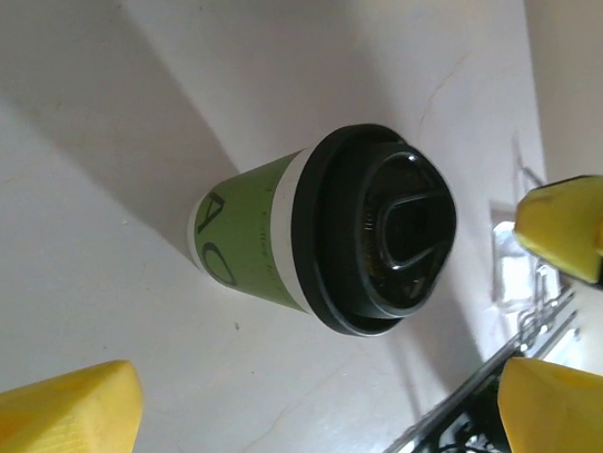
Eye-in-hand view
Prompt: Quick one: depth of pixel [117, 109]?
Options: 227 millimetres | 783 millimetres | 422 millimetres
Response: 227 millimetres

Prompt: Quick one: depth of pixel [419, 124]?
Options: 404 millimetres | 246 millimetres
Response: 404 millimetres

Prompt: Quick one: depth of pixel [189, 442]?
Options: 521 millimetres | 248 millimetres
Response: 248 millimetres

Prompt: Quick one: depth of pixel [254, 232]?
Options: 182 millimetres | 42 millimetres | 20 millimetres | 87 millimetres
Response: 182 millimetres

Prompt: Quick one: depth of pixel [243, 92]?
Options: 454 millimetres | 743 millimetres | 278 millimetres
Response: 278 millimetres

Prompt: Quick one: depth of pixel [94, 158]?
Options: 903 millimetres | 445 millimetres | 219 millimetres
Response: 219 millimetres

